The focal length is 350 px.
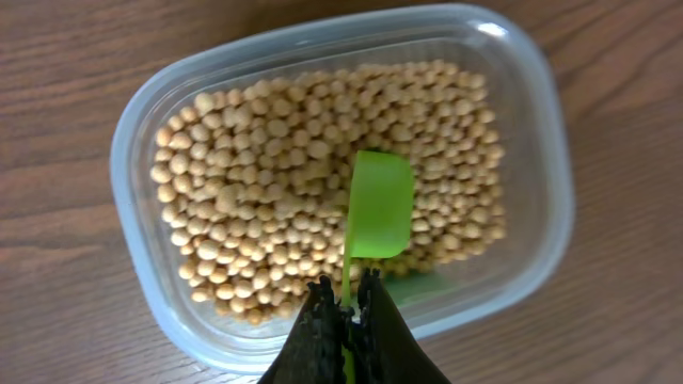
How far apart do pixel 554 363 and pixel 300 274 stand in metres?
0.184

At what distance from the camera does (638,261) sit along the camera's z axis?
21.9 centimetres

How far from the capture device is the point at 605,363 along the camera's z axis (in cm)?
22.1

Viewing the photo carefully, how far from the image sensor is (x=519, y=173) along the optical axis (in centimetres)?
14.5

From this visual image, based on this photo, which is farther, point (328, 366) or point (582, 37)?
point (582, 37)

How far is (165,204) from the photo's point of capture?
0.126 m

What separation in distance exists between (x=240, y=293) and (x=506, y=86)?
13.4 cm

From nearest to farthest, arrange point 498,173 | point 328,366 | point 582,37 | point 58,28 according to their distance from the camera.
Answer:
point 328,366
point 498,173
point 58,28
point 582,37

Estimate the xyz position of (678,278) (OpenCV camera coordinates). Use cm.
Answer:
(22.0, 5.8, 22.2)

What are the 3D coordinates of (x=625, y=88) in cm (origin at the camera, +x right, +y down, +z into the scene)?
(17.7, -6.3, 21.0)

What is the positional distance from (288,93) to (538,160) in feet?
0.333

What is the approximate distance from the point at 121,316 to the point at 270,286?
0.106 metres

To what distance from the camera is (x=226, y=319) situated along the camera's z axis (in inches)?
5.28

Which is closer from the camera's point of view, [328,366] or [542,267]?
[328,366]

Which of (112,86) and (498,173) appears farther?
(112,86)

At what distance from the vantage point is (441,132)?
152 millimetres

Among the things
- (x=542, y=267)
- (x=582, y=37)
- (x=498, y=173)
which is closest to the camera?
(x=542, y=267)

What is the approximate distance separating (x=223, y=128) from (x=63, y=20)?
125mm

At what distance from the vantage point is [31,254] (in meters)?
0.182

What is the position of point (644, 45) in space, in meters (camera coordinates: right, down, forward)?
(0.187, -0.088, 0.210)

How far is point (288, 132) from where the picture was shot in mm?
138

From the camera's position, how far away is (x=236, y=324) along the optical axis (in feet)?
0.441

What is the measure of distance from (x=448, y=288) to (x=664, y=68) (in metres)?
0.207
